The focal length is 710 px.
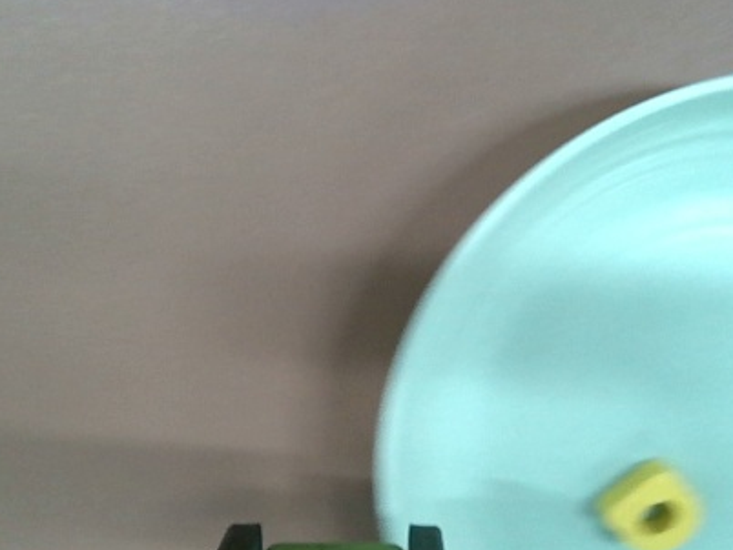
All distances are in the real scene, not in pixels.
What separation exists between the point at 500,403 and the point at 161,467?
10.0cm

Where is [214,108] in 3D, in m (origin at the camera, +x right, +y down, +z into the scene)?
(-0.039, -0.043, 0.185)

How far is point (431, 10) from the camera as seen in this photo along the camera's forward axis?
0.183 meters

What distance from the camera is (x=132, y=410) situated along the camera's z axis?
0.199 metres

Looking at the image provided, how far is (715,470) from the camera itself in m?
0.207

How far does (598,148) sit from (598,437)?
0.282 ft

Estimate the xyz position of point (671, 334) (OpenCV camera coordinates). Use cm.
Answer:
(8.7, 1.7, 19.8)

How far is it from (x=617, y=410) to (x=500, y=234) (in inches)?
2.74

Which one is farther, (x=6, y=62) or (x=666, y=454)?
(x=666, y=454)

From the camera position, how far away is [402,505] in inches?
7.35

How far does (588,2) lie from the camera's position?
18.4 centimetres

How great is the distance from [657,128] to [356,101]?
0.248ft

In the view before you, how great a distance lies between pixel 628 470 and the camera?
0.206m

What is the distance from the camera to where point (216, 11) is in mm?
181

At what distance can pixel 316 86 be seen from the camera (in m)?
0.185

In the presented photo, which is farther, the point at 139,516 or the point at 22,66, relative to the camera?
the point at 139,516

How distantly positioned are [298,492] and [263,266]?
0.225 feet

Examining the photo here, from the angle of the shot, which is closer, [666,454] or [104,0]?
[104,0]

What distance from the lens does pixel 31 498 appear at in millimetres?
203

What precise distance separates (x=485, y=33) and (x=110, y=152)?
10.2cm

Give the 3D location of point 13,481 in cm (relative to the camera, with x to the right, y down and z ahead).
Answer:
(-10.2, 6.0, 20.2)
